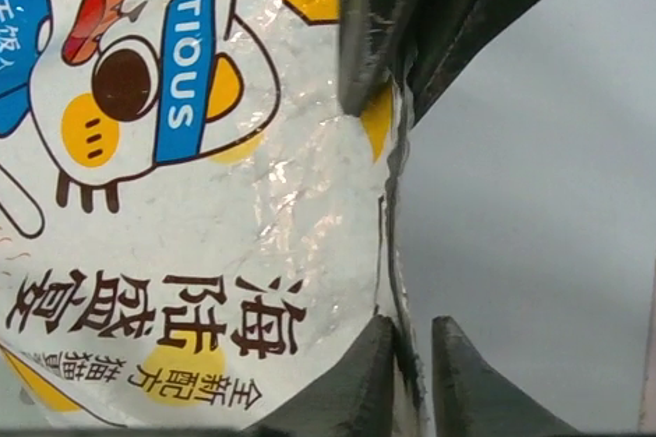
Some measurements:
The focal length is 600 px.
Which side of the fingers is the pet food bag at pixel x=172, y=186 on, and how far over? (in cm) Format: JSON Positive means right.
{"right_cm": -7.3}
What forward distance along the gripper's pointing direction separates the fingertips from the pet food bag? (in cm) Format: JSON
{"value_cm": 5.2}
